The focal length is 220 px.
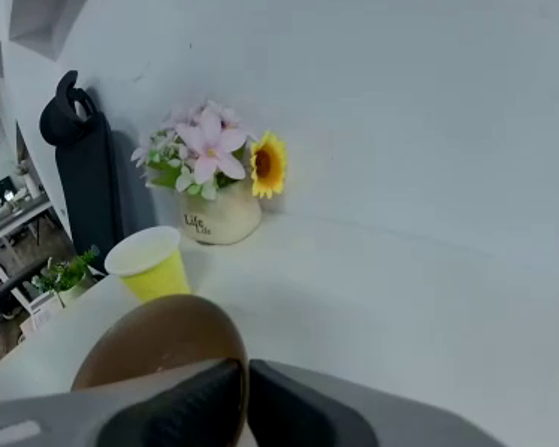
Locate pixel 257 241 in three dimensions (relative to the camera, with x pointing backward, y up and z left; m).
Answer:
(-0.308, -0.025, 0.029)

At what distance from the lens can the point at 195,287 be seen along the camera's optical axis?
0.238m

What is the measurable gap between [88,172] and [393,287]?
2.355 feet

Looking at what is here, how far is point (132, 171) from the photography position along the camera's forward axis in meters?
0.568

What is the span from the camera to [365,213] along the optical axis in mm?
301

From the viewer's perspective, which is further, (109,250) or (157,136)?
(109,250)

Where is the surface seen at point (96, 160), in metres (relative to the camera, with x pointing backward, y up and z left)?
(-0.451, 0.170, 0.449)

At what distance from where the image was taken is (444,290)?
0.198 m

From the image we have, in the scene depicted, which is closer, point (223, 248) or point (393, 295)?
point (393, 295)

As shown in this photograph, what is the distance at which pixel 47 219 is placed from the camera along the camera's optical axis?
2.783 metres

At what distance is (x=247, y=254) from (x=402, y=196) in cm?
20.6

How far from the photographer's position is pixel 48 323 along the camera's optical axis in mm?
188

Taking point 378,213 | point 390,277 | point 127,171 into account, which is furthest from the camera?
point 127,171

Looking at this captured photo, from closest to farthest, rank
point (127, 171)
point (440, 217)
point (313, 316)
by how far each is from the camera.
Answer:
point (313, 316), point (440, 217), point (127, 171)

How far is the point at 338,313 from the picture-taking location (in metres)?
0.193

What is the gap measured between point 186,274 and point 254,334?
0.129 meters

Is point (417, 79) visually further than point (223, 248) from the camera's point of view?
No

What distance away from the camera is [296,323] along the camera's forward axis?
7.38 inches

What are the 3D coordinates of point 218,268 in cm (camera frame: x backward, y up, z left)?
(-26.6, -5.5, 7.4)

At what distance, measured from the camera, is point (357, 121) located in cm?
25.3

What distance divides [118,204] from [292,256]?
18.88 inches

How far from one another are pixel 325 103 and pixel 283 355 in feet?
0.888

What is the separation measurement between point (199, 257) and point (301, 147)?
20.4 centimetres
